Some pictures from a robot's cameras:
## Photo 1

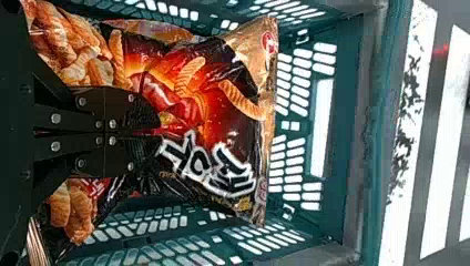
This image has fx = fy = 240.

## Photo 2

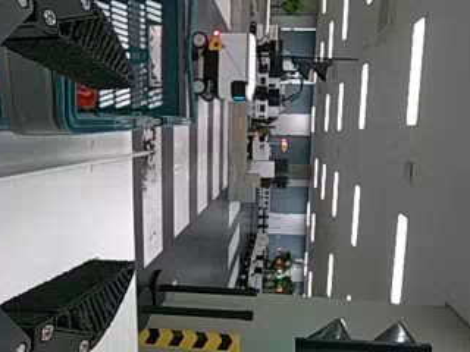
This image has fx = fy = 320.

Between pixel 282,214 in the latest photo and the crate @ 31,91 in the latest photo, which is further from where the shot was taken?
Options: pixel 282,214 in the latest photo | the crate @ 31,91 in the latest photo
pixel 282,214 in the latest photo
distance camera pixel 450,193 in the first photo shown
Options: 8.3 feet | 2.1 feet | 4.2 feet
8.3 feet
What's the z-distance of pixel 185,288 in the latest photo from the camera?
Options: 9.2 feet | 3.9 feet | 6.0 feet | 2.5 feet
9.2 feet
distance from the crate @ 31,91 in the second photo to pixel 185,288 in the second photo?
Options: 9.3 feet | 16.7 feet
9.3 feet
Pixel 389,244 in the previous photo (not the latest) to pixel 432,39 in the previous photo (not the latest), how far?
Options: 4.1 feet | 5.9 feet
5.9 feet
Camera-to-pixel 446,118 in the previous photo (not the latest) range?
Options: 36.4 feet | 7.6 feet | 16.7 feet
7.6 feet
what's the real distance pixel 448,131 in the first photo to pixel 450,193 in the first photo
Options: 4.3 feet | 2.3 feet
2.3 feet
